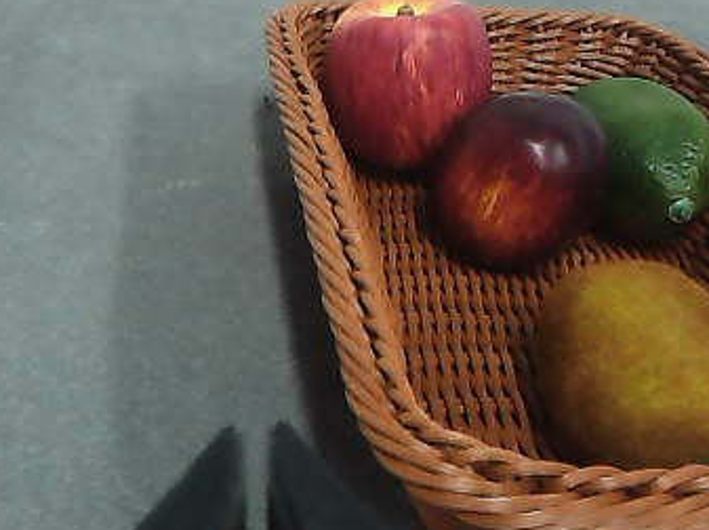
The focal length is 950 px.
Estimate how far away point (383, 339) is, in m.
0.23
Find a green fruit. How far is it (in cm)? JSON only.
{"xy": [665, 148], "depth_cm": 34.8}
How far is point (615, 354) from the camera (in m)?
0.25
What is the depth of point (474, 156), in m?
0.33
